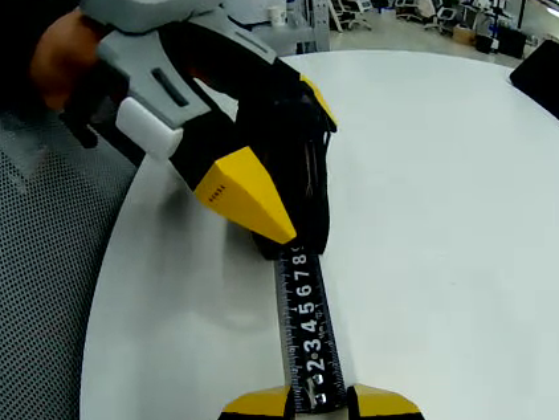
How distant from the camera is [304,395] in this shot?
0.330ft

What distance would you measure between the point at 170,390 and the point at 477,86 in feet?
1.632

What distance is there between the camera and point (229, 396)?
115 mm

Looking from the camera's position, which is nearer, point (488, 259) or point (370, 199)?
point (488, 259)

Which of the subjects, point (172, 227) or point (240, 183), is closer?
point (240, 183)

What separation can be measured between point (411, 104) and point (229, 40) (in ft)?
0.714

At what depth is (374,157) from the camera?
0.218 m

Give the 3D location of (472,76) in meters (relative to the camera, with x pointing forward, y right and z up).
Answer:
(0.352, 0.306, 0.242)

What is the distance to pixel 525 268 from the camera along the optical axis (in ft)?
0.419

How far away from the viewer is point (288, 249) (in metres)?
0.154

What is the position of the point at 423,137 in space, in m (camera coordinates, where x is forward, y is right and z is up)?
(0.232, 0.130, 0.072)

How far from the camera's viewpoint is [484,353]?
102 millimetres

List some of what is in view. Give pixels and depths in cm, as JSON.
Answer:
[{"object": "blade", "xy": [305, 314], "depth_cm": 12.7}]

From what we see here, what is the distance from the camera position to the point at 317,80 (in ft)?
1.153

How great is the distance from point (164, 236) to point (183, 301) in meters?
0.061

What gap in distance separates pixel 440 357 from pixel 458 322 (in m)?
0.023

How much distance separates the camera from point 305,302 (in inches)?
5.15

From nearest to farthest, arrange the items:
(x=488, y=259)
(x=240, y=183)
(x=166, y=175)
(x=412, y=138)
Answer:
1. (x=240, y=183)
2. (x=488, y=259)
3. (x=412, y=138)
4. (x=166, y=175)
